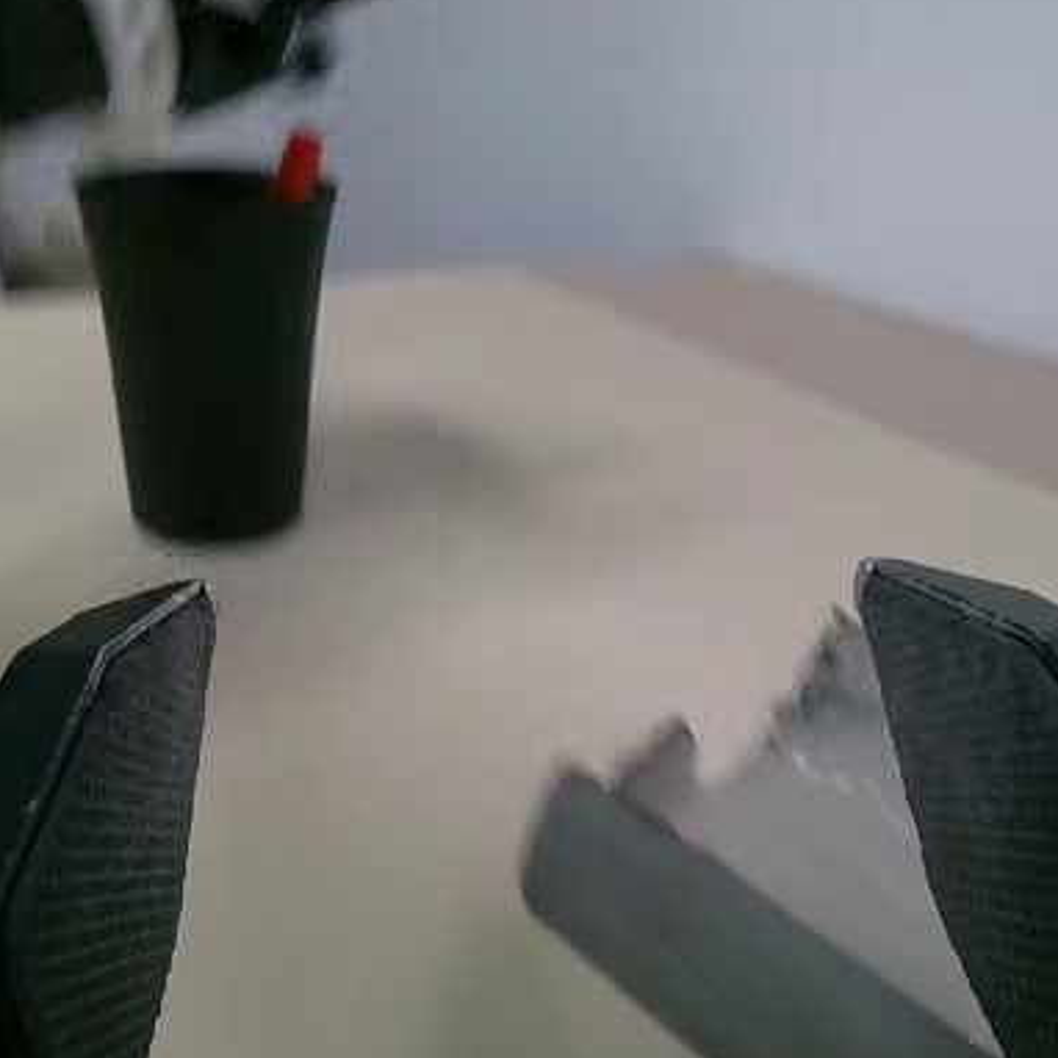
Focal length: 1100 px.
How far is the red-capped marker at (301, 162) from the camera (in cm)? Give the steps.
True span ≈ 2.0 cm
Edge pixels: (290, 202), (311, 131)
Span in the image = sqrt((311 - 290)^2 + (202 - 131)^2) = 74 px
Depth = focal length * true span / span in the image = 1100 * 2.0 / 74 = 29.7 cm
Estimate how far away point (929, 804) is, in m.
0.089
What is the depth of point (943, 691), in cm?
8.6
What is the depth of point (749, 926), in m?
0.190
